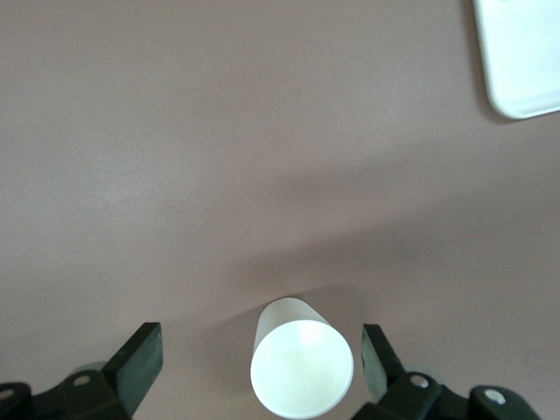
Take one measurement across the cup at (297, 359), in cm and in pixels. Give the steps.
Physical size ≈ 7.9 cm
Edges: (253, 353), (353, 367)
Size in the image = sqrt((353 - 253)^2 + (367 - 353)^2) = 101 px
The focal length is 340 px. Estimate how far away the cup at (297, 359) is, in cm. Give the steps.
Distance from the camera = focal length * physical size / size in the image = 340 * 7.9 / 101 = 26.6 cm
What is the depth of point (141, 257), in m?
0.31
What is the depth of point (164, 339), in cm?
32.0
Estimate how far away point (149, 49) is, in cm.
29.5
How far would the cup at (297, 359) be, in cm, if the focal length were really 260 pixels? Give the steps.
Distance from the camera = focal length * physical size / size in the image = 260 * 7.9 / 101 = 20.3 cm
